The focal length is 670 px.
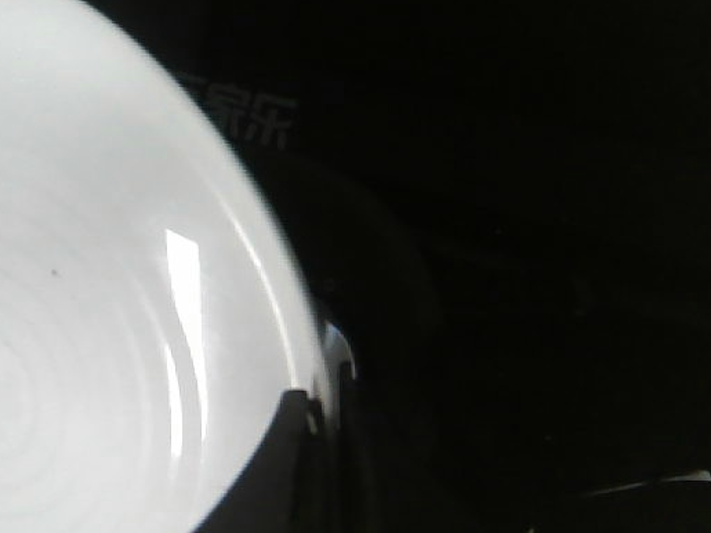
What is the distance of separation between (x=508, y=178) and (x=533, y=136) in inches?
0.49

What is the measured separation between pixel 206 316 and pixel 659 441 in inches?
4.35

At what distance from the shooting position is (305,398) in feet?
0.332

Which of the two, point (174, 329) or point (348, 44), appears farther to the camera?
point (348, 44)

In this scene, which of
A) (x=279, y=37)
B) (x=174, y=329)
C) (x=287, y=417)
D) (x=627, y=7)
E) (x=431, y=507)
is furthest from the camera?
(x=279, y=37)

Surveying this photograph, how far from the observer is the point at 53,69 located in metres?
0.128

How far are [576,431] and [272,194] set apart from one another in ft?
0.323

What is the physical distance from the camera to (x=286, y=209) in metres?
0.184

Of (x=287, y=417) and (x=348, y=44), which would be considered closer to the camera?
(x=287, y=417)

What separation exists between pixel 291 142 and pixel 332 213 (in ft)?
0.082

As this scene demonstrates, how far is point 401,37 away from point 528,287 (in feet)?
0.246

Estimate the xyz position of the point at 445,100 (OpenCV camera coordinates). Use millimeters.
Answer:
(24, -44, 180)

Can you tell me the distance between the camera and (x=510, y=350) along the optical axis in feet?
0.569

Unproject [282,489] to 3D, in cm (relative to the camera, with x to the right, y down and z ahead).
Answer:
(-0.8, 2.5, 7.7)

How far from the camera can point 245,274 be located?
0.127 meters

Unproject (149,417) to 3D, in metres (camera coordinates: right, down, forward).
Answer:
(-0.042, 0.031, 0.137)

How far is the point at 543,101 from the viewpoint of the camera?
0.174 meters

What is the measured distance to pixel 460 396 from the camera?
17.6cm

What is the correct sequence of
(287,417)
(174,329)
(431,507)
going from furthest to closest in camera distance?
(174,329) → (287,417) → (431,507)

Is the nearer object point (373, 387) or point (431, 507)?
point (431, 507)

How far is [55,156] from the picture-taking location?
0.441 ft

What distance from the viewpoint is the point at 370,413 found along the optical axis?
9.2 centimetres
